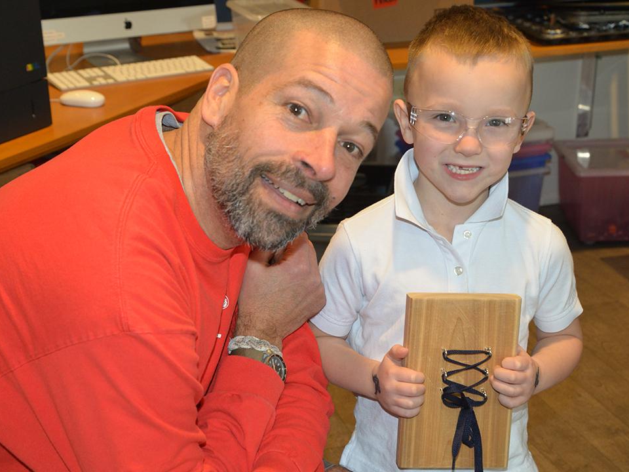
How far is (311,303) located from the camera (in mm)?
1359

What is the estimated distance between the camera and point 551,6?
3.40 meters

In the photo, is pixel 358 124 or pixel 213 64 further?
pixel 213 64

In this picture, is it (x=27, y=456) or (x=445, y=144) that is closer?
(x=27, y=456)

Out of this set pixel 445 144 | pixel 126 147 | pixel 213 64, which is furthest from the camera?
pixel 213 64

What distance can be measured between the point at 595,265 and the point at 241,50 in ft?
8.19

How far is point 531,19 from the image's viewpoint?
3.32m

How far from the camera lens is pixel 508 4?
11.8 ft

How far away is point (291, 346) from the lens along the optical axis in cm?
137

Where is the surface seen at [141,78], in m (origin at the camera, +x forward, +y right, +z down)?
(2.63, -0.54, -0.49)

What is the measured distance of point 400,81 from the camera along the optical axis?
136 inches

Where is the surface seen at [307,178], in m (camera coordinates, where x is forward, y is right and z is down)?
(1.14, -0.01, -0.08)

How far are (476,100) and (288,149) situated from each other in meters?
0.37

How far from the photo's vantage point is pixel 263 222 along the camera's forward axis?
3.81 ft

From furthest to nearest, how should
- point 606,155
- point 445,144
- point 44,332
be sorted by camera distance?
point 606,155 > point 445,144 > point 44,332

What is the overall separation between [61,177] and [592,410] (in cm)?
192

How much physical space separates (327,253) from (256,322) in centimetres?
20

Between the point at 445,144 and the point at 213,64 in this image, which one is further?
the point at 213,64

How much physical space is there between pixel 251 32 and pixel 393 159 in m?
2.11

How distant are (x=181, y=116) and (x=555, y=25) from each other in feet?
7.38

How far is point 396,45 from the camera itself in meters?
3.08

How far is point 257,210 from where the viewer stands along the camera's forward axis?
45.5 inches

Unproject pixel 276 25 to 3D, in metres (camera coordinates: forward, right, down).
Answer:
(1.23, -0.06, -0.31)
